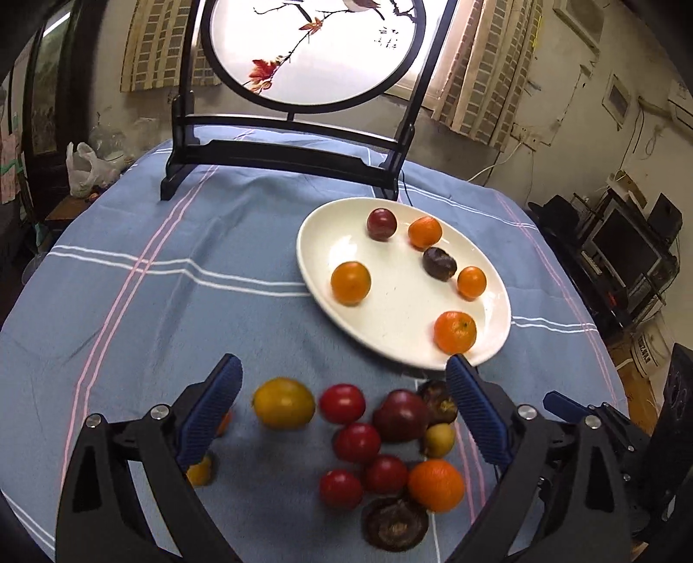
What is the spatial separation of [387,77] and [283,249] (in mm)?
283

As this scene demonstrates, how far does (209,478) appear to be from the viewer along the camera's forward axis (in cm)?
12.3

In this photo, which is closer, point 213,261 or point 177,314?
point 177,314

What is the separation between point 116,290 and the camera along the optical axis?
19.4cm

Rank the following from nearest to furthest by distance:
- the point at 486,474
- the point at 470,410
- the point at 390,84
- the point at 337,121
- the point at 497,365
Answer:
the point at 470,410
the point at 486,474
the point at 497,365
the point at 390,84
the point at 337,121

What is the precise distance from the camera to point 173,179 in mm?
316

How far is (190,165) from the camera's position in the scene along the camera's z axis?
364 mm

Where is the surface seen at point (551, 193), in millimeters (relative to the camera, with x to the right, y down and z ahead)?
(1149, -504, 1067)

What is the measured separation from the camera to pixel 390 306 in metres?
0.27

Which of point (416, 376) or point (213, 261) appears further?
point (213, 261)

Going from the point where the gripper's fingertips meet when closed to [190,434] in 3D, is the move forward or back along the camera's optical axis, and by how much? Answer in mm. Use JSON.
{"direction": "back", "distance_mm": 67}

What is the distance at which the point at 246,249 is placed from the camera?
0.914 feet

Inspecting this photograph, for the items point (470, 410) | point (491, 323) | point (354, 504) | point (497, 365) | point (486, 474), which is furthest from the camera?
point (491, 323)

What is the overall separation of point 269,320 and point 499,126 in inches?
41.90

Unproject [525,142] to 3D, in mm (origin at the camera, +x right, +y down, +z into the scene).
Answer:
(865, -677, 909)

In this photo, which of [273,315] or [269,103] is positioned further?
[269,103]

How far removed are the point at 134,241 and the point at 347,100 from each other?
1.096ft

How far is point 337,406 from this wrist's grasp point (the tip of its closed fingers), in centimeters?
6.3

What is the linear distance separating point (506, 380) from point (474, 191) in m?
0.53

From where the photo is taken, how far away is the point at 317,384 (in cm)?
19.7

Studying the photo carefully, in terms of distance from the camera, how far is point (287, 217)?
0.34 metres

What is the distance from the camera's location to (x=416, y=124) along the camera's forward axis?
36.64 inches

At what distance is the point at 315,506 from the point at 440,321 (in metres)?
0.19

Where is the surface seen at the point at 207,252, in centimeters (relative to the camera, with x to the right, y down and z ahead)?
(-14.5, -3.4, 25.6)

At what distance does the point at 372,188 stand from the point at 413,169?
0.19 m

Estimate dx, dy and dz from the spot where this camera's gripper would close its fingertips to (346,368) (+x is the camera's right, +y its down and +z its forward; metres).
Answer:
(0.003, 0.034, 0.081)

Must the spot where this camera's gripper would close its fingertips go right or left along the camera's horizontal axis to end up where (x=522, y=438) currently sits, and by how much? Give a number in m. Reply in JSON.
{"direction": "right", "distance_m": 0.053}
